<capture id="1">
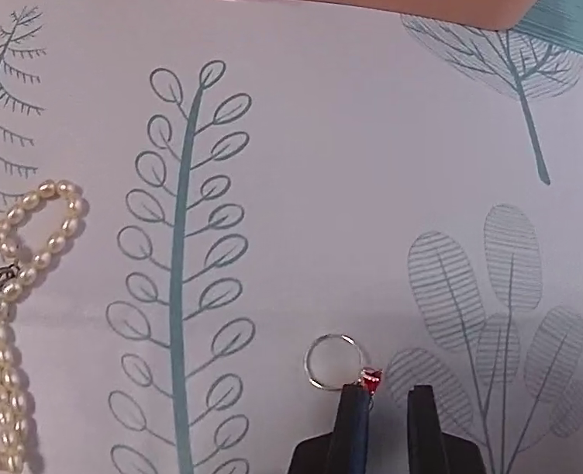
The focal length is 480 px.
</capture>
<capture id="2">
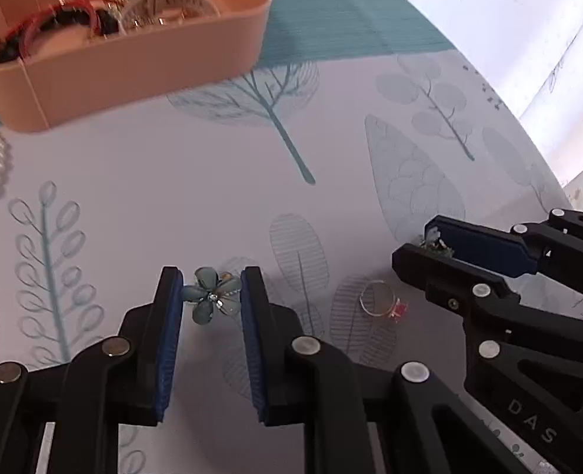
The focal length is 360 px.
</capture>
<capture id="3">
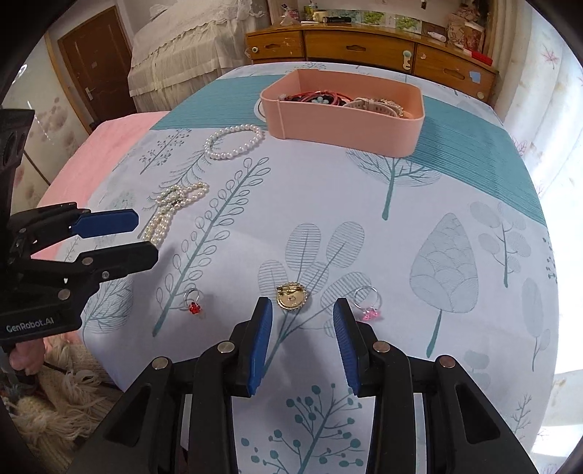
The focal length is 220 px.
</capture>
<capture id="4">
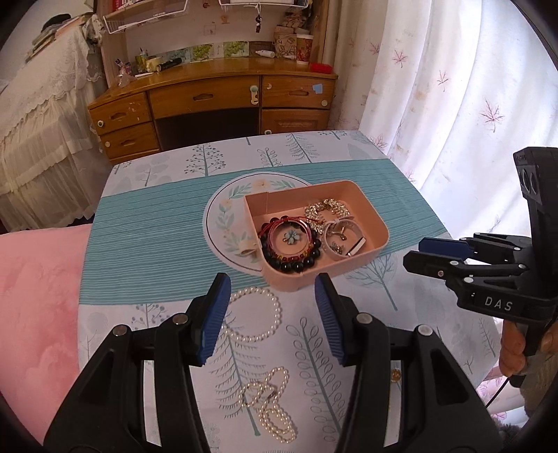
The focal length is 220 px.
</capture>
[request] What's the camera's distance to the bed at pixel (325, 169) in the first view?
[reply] 152 millimeters
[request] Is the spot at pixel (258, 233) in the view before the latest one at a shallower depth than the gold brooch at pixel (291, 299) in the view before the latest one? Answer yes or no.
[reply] No
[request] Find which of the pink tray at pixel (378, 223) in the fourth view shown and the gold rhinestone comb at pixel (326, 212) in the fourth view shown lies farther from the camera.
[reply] The gold rhinestone comb
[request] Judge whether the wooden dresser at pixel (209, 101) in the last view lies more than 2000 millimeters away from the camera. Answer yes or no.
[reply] No
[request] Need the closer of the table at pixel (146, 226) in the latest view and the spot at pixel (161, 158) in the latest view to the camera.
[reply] The table at pixel (146, 226) in the latest view
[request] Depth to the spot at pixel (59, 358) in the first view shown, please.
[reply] 121 millimeters
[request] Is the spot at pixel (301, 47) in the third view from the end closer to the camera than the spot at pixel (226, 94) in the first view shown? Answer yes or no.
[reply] No
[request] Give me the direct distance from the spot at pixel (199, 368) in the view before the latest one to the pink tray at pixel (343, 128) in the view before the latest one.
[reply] 216 millimeters
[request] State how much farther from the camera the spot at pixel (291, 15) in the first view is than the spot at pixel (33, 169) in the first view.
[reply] 36 millimeters
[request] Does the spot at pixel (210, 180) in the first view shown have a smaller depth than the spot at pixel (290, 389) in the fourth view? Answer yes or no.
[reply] Yes
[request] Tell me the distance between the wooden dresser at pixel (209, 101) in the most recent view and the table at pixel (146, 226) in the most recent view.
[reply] 716 millimeters
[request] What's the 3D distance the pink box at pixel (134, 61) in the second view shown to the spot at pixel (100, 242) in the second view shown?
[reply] 90 millimeters
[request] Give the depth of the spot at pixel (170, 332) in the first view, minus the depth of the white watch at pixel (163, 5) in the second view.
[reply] -61 millimeters
